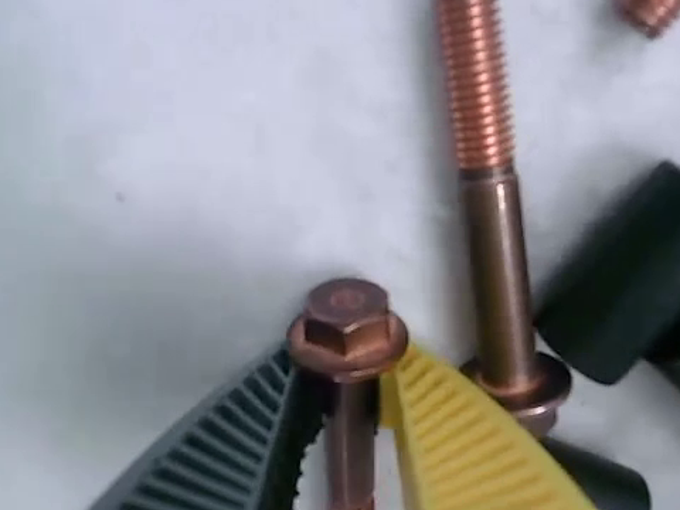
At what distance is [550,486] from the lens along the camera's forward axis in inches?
3.38

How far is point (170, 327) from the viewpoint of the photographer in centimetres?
11.7

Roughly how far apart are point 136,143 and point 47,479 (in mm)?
77

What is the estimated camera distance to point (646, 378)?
0.379 ft

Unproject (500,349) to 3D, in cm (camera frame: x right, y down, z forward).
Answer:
(2.7, 1.6, 10.5)

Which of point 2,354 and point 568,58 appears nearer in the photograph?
point 568,58

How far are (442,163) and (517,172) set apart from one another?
0.040ft

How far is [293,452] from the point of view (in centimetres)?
10.0

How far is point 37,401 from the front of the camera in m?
0.127

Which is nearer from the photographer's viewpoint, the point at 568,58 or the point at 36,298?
the point at 568,58

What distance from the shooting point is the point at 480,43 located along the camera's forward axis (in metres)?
0.088

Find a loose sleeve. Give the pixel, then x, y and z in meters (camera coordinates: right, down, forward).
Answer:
(642, 269), at (0.046, 0.002, 0.096)

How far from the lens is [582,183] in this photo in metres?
0.100

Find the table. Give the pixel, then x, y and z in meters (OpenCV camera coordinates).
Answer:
(138, 121), at (-0.031, -0.021, 0.101)

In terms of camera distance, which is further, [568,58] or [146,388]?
[146,388]

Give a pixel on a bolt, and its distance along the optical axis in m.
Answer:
(347, 335), 0.104 m

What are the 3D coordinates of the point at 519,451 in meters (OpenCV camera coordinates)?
(0.026, 0.028, 0.092)

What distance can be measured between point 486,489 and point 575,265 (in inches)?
1.61

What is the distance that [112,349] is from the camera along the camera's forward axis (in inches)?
4.72

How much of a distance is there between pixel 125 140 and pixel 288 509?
0.061m
